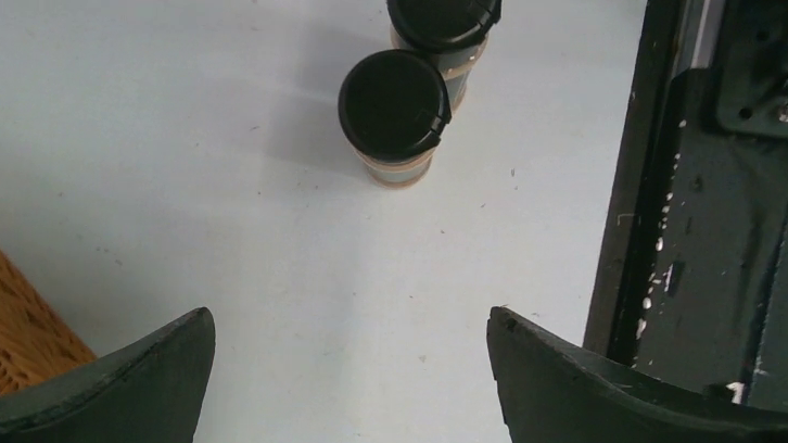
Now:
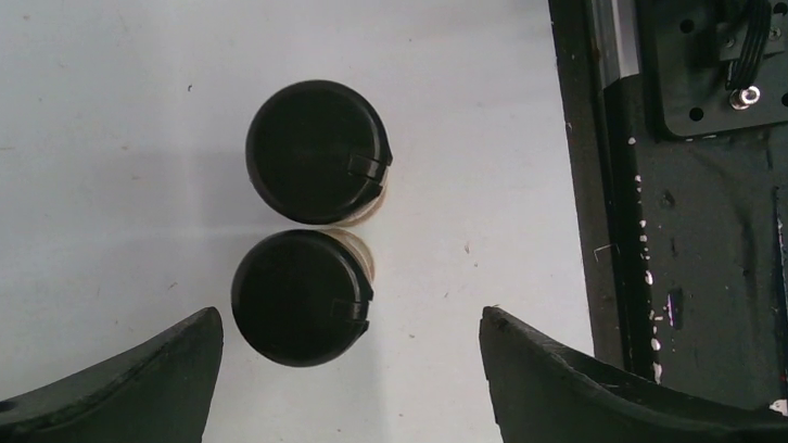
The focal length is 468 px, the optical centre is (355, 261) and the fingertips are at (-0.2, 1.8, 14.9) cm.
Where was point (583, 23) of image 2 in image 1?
[673, 17]
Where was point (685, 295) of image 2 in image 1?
[686, 268]
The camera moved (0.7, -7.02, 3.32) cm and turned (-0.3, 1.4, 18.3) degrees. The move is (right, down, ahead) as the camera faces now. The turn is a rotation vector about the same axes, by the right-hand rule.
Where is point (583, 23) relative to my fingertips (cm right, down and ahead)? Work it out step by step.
Match in image 1: (673, 17)
Lens distortion: small
Without the rotation = (673, 17) rotated by (0.3, -1.4, -18.3) degrees = (566, -68)
Disparity in y = -68 - 23 = -91 px
Pixels from centre = -68 - 261 = -329 px
Depth = (focal length × move down - pixels from centre × move ahead) / disparity = (468 × (-7.02) - (-329) × 3.32) / (-91) = (-3285.36 - (-1092.28)) / (-91) = -2193.08 / (-91) = 24.1 cm
Right of the camera ≈ 11.9 cm
Down from the camera ≈ -12.4 cm
From the fingertips = (right, down, depth) - fingertips = (11.9, -12.4, 24.1) - (-0.2, 1.8, 14.9) = (12.1, -14.2, 9.2) cm
Between the fingers? no
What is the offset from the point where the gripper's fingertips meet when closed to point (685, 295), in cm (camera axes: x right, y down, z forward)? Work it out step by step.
Match in image 1: (686, 268)
Lens distortion: small
Without the rotation = (686, 268) rotated by (0.3, -1.4, -18.3) degrees = (655, 165)
Disparity in y = 165 - 295 = -130 px
Pixels from centre = 165 - 261 = -96 px
Depth = (focal length × move down - pixels from centre × move ahead) / disparity = (468 × (-7.02) - (-96) × 3.32) / (-130) = (-3285.36 - (-318.72)) / (-130) = -2966.64 / (-130) = 22.8 cm
Right of the camera ≈ 16.3 cm
Down from the camera ≈ 1.7 cm
From the fingertips = (right, down, depth) - fingertips = (16.3, 1.7, 22.8) - (-0.2, 1.8, 14.9) = (16.5, -0.1, 7.9) cm
Between the fingers? no
